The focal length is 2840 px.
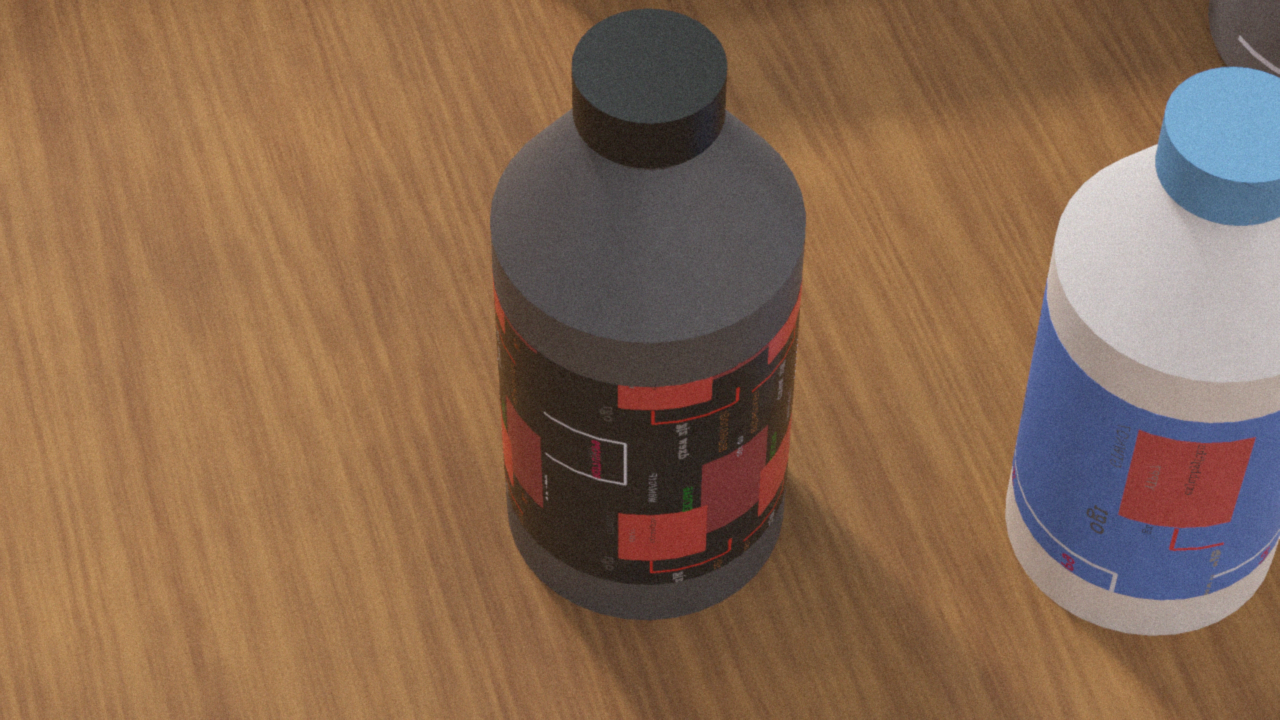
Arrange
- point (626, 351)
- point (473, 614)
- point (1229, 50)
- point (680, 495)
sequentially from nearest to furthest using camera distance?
point (626, 351)
point (680, 495)
point (473, 614)
point (1229, 50)

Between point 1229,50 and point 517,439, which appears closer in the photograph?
point 517,439

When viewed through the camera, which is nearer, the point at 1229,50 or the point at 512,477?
the point at 512,477

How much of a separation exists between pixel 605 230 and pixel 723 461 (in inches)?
2.77

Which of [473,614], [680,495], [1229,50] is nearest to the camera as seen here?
[680,495]

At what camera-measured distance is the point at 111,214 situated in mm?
717

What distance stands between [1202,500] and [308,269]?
0.766 feet

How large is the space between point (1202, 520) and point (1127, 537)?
0.057 feet

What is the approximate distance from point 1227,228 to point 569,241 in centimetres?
12.9

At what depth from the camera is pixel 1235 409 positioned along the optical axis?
574 millimetres

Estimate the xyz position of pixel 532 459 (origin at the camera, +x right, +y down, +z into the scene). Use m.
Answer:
(-0.023, 0.022, 0.614)

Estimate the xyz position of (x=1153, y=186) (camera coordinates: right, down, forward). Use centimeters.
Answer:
(10.2, -3.4, 56.5)

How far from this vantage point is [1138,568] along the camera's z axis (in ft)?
2.043

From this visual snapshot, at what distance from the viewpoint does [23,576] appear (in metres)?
0.652

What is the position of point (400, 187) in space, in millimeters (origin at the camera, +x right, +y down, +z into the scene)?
(-61, -44, 723)

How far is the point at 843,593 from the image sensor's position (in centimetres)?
65.0

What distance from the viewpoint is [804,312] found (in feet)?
2.293

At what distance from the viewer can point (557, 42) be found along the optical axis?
2.472 feet

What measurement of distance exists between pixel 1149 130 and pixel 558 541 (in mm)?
208

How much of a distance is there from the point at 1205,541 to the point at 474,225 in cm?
20.6

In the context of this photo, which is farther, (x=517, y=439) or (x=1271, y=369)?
(x=517, y=439)

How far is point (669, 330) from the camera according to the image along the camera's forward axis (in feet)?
1.844

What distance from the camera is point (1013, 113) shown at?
2.424 ft
